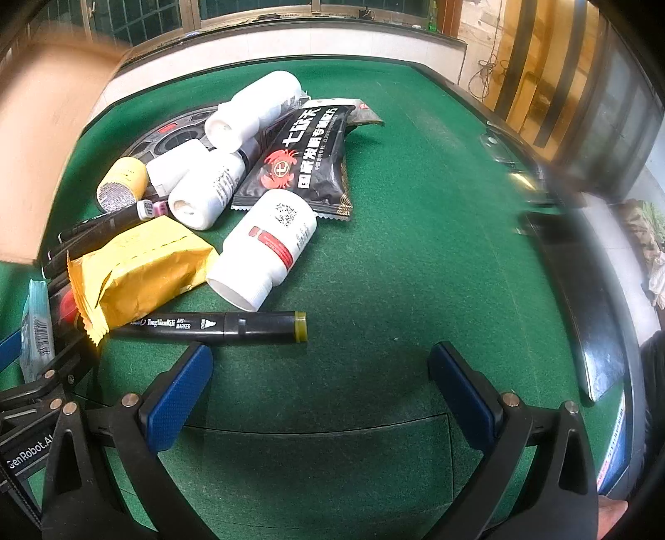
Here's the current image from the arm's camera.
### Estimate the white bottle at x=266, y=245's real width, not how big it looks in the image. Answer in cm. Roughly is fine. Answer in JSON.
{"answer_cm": 3}

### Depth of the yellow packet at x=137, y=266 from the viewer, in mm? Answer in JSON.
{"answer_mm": 100}

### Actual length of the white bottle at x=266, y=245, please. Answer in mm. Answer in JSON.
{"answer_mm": 64}

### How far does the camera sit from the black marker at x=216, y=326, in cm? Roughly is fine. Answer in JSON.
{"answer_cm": 11}

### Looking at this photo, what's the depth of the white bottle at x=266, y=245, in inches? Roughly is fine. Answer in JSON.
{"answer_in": 5}

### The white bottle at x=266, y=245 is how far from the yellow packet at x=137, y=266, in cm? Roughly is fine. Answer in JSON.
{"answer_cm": 6}

